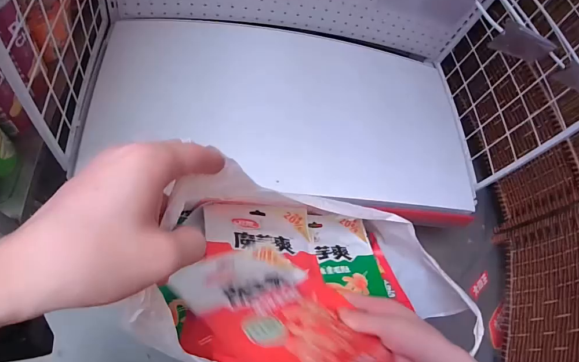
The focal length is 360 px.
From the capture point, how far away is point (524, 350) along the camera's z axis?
601mm

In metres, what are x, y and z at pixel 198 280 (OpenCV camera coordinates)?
(-0.094, 0.103, 0.352)

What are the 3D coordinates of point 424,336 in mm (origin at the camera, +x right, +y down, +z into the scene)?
(135, 144, 303)

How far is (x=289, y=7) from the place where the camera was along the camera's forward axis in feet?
2.034

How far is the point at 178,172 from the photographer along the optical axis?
6.90 inches

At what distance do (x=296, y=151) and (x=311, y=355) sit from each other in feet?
1.148

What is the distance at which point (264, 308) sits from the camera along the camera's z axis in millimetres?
318

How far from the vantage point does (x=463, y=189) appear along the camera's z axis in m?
0.624

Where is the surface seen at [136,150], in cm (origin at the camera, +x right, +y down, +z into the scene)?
(-7.0, -1.6, 15.4)

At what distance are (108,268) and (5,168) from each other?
43.9 centimetres

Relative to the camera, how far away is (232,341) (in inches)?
11.00

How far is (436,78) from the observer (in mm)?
760

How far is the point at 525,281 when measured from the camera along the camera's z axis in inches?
26.58

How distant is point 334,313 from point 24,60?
1.708ft

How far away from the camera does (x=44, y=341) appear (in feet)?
0.524

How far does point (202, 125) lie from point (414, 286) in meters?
0.403
